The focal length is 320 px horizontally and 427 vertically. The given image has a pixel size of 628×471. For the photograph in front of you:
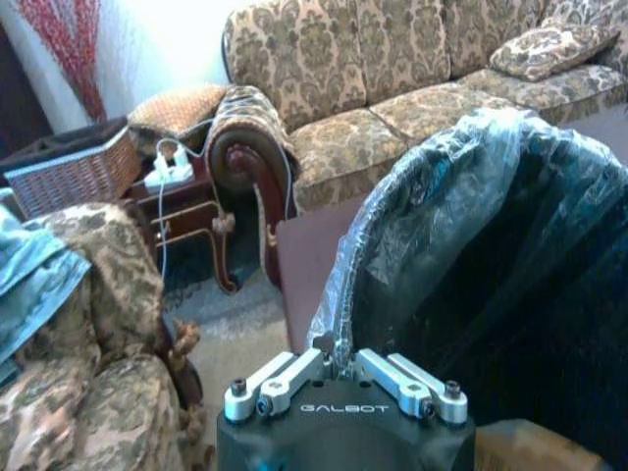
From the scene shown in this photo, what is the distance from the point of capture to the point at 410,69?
6.218 feet

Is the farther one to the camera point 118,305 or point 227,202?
point 227,202

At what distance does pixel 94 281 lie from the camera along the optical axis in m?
0.795

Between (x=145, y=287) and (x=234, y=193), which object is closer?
(x=145, y=287)

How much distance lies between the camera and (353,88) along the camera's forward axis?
1877 millimetres

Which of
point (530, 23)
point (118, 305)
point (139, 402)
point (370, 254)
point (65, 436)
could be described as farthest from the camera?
point (530, 23)

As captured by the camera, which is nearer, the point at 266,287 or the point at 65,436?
the point at 65,436

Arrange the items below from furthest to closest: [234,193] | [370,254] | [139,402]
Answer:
[234,193], [139,402], [370,254]

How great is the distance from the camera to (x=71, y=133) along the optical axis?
148.0 cm

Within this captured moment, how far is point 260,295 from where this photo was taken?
1.655 m

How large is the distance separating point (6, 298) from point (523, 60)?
2162 millimetres

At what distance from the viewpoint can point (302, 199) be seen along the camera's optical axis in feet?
4.654

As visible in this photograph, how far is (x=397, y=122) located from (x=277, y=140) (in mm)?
624

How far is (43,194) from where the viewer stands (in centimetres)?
135.1

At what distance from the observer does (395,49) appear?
6.123 feet

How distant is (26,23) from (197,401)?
1915mm

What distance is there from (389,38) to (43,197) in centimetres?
182.4

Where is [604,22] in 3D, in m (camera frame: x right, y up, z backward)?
(1.434, 0.805, -1.592)

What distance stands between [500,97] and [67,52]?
2.272 metres

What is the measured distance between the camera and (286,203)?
144.0 centimetres

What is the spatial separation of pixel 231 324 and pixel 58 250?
85.8 cm

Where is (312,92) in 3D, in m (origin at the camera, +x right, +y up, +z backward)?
(-0.034, 0.628, -1.845)

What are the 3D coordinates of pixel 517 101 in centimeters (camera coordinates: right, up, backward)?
(91.2, 46.5, -144.9)
